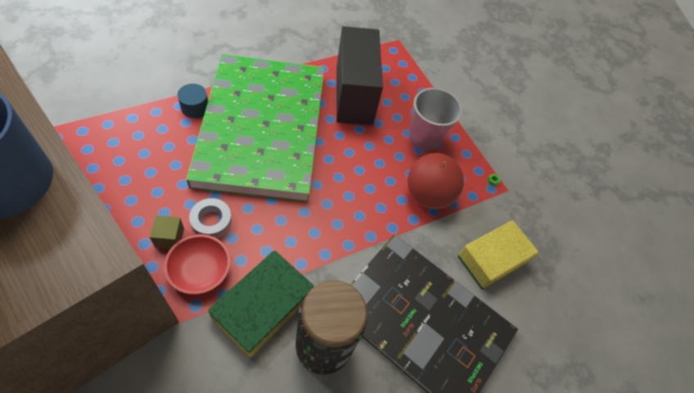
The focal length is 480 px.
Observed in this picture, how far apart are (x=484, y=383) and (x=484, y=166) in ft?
1.106

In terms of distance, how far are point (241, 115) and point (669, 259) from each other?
68.2cm

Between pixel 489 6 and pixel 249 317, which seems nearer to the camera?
pixel 249 317

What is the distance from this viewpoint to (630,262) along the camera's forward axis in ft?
2.331

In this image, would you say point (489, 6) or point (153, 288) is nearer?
point (153, 288)

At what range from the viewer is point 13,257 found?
42.1cm

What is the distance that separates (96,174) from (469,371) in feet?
1.864

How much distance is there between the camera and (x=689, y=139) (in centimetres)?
85.7

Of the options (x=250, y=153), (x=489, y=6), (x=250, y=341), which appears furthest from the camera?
(x=489, y=6)

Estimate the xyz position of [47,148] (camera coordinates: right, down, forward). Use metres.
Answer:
(-0.300, -0.048, 0.481)

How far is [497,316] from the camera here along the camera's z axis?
2.058 ft

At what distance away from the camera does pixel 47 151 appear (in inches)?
18.88

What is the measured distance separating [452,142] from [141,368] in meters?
0.553

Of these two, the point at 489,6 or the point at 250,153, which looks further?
the point at 489,6

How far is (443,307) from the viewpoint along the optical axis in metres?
0.625

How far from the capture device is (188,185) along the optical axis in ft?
2.221

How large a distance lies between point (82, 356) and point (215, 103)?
15.82 inches

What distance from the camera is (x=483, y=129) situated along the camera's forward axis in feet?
2.657

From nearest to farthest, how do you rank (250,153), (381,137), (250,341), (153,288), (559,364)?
(153,288) → (250,341) → (559,364) → (250,153) → (381,137)

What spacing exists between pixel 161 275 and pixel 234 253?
95 mm

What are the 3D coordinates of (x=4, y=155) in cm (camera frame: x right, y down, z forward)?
(-28.1, -3.4, 39.2)

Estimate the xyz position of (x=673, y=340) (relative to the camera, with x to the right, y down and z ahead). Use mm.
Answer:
(447, 196, 655)

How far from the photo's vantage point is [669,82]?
0.931 metres
